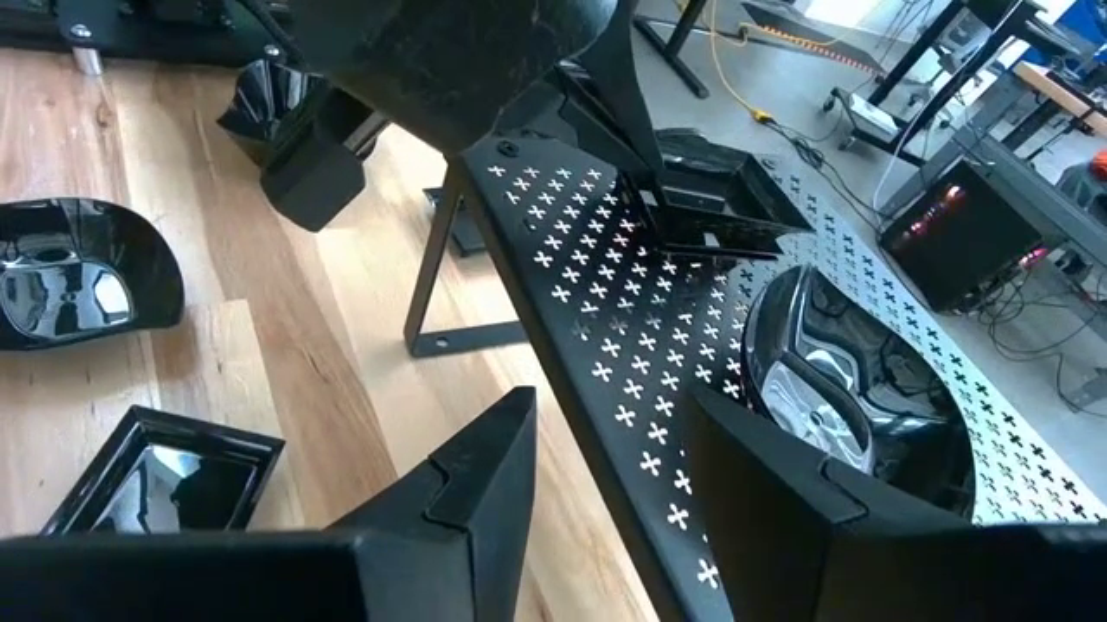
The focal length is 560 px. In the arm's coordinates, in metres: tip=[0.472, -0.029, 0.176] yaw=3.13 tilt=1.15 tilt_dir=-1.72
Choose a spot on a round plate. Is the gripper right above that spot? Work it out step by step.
Round plate: pixel (70, 285)
Where the gripper would land: below the image
Gap right in the image ~ -0.195 m
Gap up in the image ~ 0.114 m
Image right, in the arm's axes = (cos(yaw), sin(yaw)) = (cos(3.13), sin(3.13)) = (-1.000, 0.012)
Image up, in the arm's axes = (-sin(yaw), cos(yaw)) = (-0.012, -1.000)
Move = gap right * image right + gap up * image up = -0.195 * (-1.000, 0.012) + 0.114 * (-0.012, -1.000) = (0.194, -0.116) m
New position = tip + move = (0.472, -0.029) + (0.194, -0.116) = (0.666, -0.145) m
Distance to move = sqrt(0.194**2 + (-0.116)**2) = 0.226 m
Lined up (within 0.02 m)? 0.226 >= 0.02, so no
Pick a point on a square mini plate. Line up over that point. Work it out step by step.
Square mini plate: pixel (718, 199)
Where the gripper would land: below the image
Gap right in the image ~ 0.067 m
Gap up in the image ~ 0.142 m
Image right, in the arm's axes = (cos(yaw), sin(yaw)) = (cos(3.13), sin(3.13)) = (-1.000, 0.012)
Image up, in the arm's axes = (-sin(yaw), cos(yaw)) = (-0.012, -1.000)
Move = gap right * image right + gap up * image up = 0.067 * (-1.000, 0.012) + 0.142 * (-0.012, -1.000) = (-0.069, -0.141) m
New position = tip + move = (0.472, -0.029) + (-0.069, -0.141) = (0.403, -0.170) m
Distance to move = sqrt((-0.069)**2 + (-0.141)**2) = 0.157 m
Lined up already (within 0.02 m)? 0.157 >= 0.02, so no
